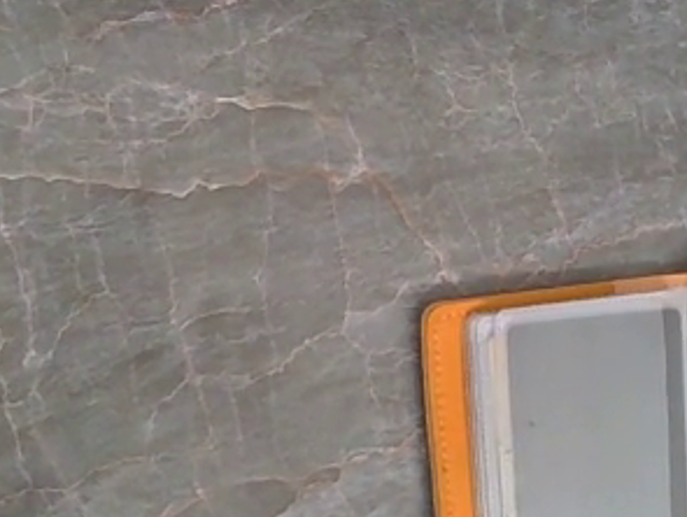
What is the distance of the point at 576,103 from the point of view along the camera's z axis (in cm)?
25.8

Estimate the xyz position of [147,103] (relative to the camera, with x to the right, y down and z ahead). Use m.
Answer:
(-0.048, -0.038, 0.228)

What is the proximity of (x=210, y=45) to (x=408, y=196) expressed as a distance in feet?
0.21

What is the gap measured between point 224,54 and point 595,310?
0.392 feet

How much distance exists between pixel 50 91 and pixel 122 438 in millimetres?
87

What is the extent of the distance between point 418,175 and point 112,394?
98 mm

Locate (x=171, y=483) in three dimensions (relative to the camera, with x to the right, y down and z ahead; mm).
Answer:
(-44, 58, 232)

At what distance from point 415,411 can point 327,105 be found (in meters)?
0.09

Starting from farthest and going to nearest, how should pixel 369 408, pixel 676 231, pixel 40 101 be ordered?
pixel 676 231 → pixel 369 408 → pixel 40 101

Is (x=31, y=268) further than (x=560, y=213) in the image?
No

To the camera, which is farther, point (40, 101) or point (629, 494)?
point (629, 494)

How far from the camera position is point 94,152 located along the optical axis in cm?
22.5

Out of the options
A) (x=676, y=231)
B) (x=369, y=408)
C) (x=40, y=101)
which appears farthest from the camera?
(x=676, y=231)

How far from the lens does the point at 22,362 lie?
0.22 m

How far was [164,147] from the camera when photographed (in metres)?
0.23

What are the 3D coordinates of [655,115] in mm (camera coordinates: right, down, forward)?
(89, -41, 265)

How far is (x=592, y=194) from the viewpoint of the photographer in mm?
260

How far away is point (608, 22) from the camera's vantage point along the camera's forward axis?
260mm

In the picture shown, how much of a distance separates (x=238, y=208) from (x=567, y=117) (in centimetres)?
9.5

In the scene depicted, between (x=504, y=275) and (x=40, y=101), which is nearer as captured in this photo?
(x=40, y=101)

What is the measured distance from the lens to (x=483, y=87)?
251mm

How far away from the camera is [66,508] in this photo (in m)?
0.23

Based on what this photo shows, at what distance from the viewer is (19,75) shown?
0.22m
